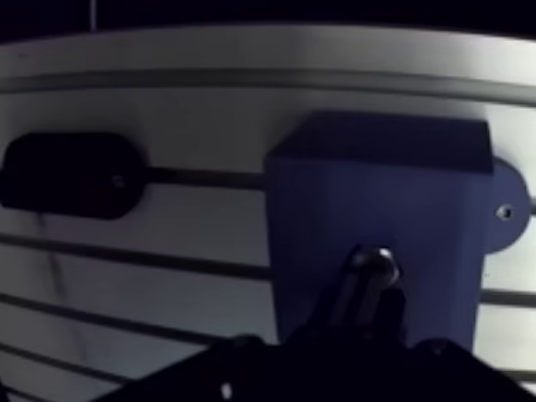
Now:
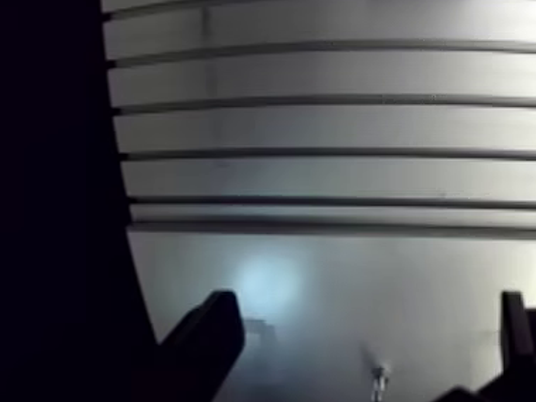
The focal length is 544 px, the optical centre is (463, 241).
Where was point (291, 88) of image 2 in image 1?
hidden
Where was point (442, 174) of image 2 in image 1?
out of view
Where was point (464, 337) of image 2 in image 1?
out of view
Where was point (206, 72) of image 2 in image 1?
[72, 336]
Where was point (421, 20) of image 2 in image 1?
hidden
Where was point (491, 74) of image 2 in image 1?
out of view
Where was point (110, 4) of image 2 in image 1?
out of view
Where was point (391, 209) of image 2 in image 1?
out of view
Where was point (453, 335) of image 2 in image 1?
out of view
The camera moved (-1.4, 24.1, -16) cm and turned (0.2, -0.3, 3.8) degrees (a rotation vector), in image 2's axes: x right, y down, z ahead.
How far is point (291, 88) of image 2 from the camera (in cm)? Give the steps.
In image 1: hidden, so can't triangulate
Estimated depth ≈ 46.1 cm
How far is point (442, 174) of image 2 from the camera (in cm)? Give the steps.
In image 1: out of view, so can't triangulate
Estimated depth ≈ 50.0 cm
